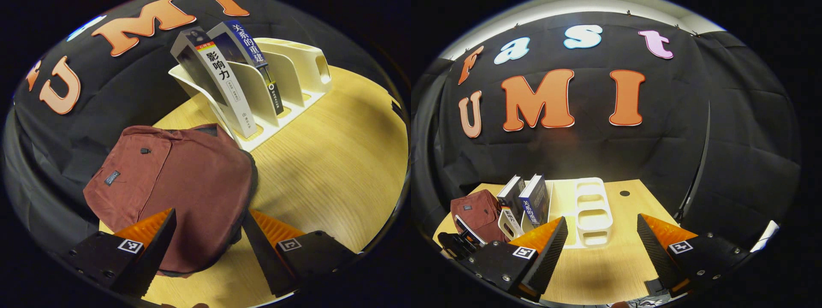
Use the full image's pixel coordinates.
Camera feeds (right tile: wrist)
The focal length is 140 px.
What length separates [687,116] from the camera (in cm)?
67.7

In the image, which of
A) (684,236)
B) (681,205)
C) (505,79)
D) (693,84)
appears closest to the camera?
(684,236)

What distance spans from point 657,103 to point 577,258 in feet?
2.559

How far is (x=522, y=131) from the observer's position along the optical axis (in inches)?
20.27

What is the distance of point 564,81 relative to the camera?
469 mm

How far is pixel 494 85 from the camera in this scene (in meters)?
0.371

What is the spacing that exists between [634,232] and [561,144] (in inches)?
20.99

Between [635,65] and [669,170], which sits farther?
[669,170]

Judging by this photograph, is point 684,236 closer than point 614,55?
Yes

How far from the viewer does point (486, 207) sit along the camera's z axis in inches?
12.51

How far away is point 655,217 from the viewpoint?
0.528 metres

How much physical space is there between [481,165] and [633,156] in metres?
0.910

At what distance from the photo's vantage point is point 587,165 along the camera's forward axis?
2.294 feet

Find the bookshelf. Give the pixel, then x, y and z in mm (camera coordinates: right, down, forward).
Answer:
[591,213], at (-67, 197, 356)

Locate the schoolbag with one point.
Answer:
(476, 213)

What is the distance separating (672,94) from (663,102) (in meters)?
0.076

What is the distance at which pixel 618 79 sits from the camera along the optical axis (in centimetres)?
51.5

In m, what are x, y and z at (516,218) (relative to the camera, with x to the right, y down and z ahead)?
(-0.282, 0.215, 0.276)

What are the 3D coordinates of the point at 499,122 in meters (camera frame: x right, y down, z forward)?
(-0.545, -0.178, 0.461)
